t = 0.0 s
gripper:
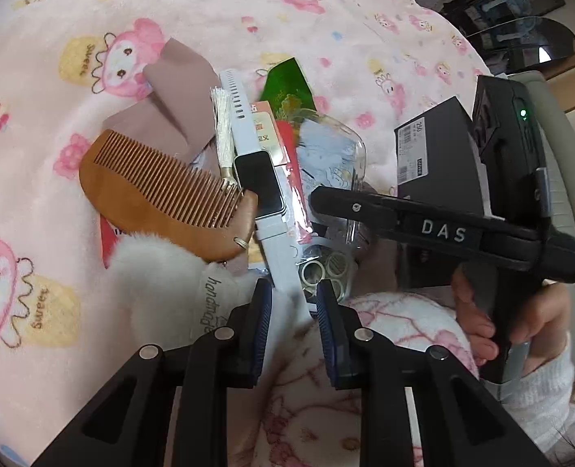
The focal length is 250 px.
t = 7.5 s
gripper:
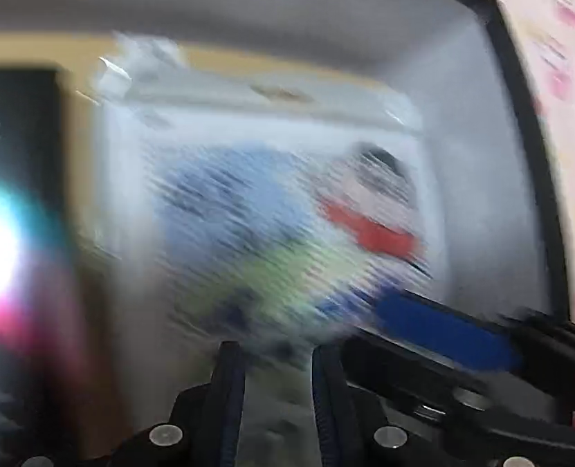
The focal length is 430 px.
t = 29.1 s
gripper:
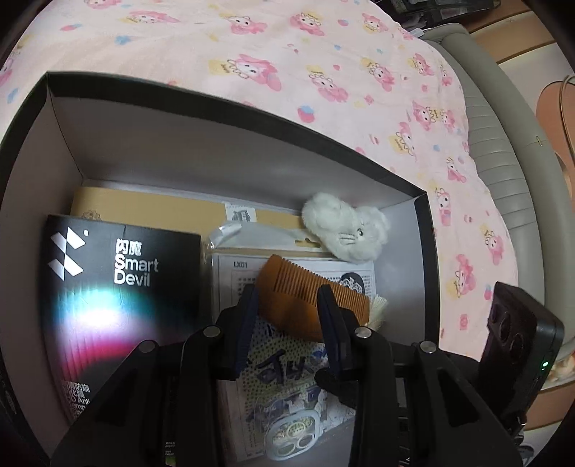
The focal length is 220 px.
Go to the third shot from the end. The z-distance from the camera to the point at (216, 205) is 133 mm.
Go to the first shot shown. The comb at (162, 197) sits 125 mm from the camera.
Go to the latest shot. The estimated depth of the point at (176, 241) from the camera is 115 mm.
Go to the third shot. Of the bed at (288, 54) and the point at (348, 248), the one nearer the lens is the point at (348, 248).
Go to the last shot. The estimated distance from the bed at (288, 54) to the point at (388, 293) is 386 mm.
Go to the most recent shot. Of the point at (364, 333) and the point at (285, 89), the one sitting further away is the point at (285, 89).
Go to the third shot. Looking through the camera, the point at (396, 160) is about 340 mm away.
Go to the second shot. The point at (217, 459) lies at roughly 74 mm from the camera.
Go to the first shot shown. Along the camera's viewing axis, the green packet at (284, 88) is 188 mm out.
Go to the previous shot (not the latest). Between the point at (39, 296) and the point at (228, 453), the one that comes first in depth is the point at (228, 453).
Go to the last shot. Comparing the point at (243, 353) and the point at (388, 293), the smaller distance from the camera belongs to the point at (243, 353).
